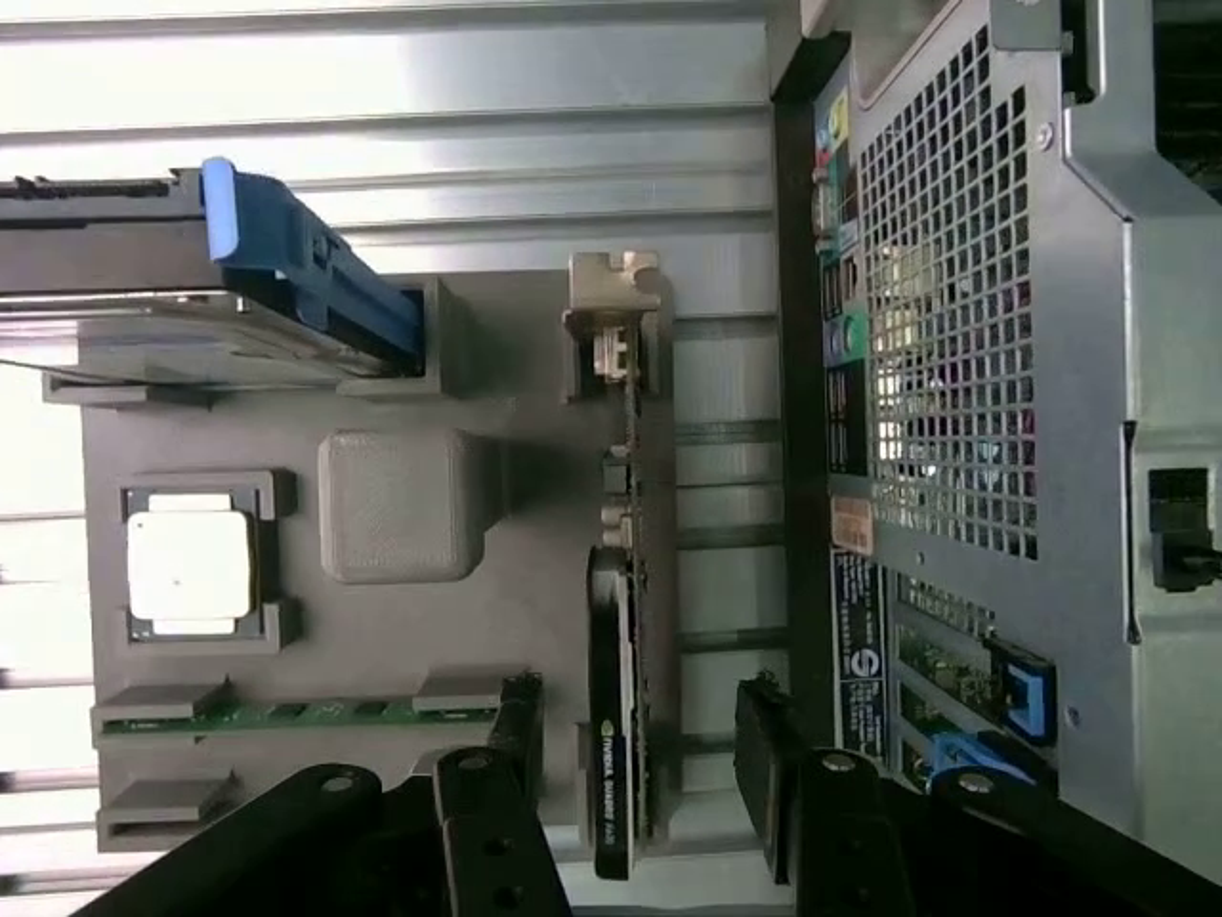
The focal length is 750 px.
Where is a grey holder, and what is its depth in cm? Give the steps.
Position in the image: (411, 505)
Edge pixels: (409, 430), (409, 581)
Span in the image = 581 - 430 = 151 px
Real span ≈ 2.8 cm
Distance from the camera = focal length * real span / span in the image = 750 * 2.8 / 151 = 13.9 cm
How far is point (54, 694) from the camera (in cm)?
28.5
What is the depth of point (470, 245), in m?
0.28
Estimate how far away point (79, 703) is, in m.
0.28
